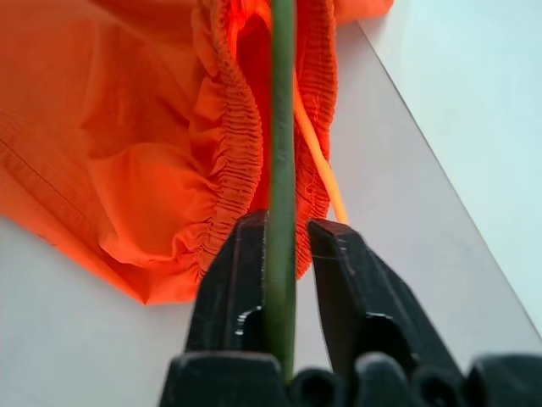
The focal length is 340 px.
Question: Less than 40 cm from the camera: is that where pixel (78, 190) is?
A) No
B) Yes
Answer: B) Yes

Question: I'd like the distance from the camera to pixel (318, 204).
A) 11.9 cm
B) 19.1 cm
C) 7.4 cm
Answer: A) 11.9 cm

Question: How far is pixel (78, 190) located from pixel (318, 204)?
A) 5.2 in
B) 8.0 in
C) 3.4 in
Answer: A) 5.2 in

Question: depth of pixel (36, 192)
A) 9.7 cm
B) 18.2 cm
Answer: B) 18.2 cm

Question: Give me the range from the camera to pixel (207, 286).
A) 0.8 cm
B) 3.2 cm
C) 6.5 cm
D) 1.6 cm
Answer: C) 6.5 cm

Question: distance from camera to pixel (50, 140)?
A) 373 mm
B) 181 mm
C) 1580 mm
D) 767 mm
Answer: B) 181 mm

